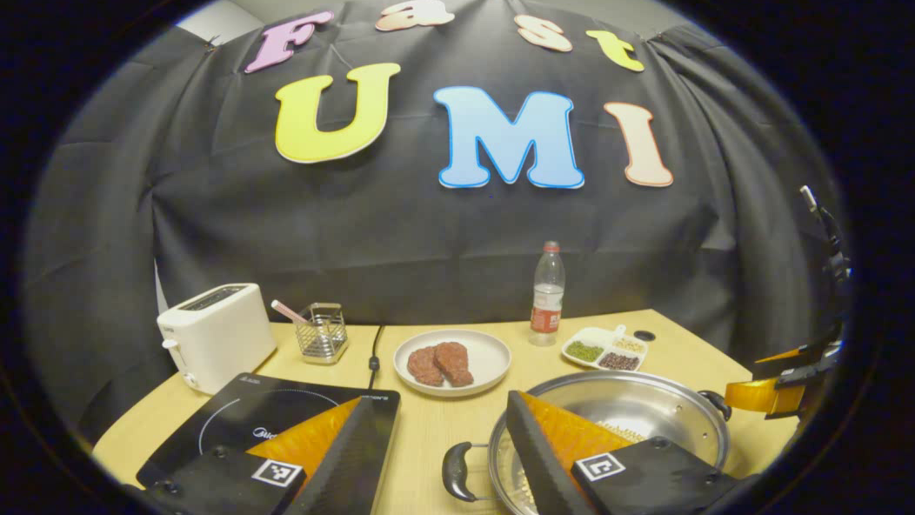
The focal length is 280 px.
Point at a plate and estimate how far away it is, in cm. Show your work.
Location: (487, 351)
Opposite edges: (394, 363), (510, 363)
Size in pixels = 510 - 394 = 116 px
Actual size ~ 21.5 cm
Distance = focal length * actual size / size in pixels = 280 * 21.5 / 116 = 51.9 cm
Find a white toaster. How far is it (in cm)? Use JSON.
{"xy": [217, 332], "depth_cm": 37.4}
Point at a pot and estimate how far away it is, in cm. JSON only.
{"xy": [637, 404], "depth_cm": 26.3}
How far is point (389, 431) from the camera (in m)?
0.28
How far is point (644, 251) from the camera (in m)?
0.59
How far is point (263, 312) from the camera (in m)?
0.53
